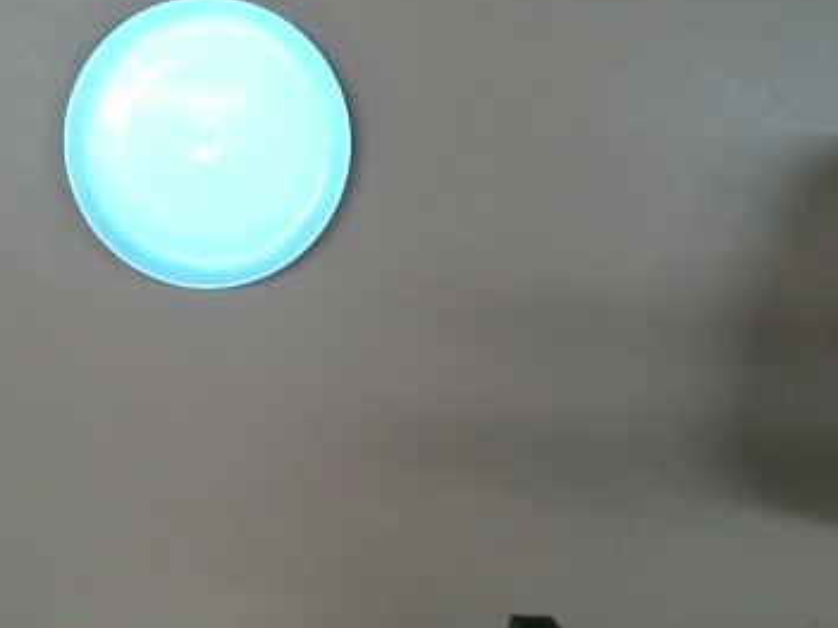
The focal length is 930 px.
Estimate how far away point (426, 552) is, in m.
0.650
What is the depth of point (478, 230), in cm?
61.3
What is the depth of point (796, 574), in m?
0.641
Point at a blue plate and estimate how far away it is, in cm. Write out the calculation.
Pixel: (206, 111)
Edges: (65, 143), (349, 143)
Size in pixels = 349 - 65 = 284 px
True size ≈ 18.4 cm
Depth = focal length × true size / size in pixels = 930 × 18.4 / 284 = 60.3 cm
